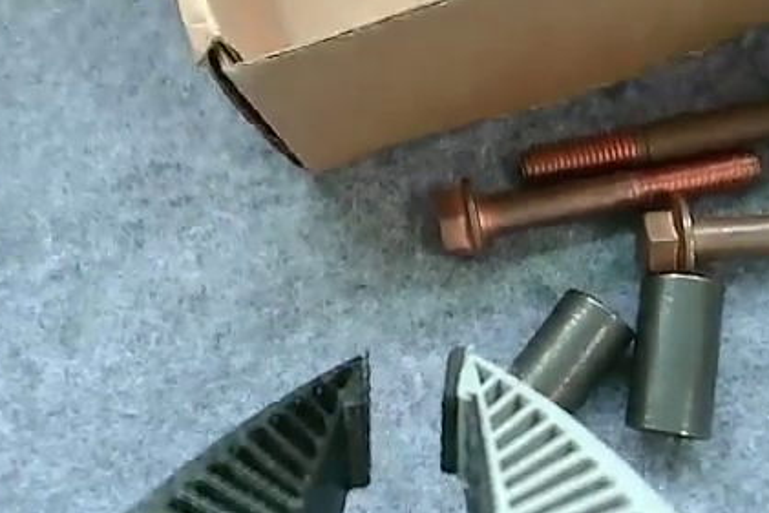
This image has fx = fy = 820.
[request] Estimate the sleeves's real width, not how big it looks in the image.
[reply] 1.7 cm.
[request] how long is the sleeves actually, not in the image
[reply] 3.3 cm.
[request] Distance between the sleeves located at column 680, row 351 and the bolts located at column 594, row 199 please
[reply] 3.9 cm.
[request] What's the camera's distance to the bolts?
[reply] 18.8 cm.
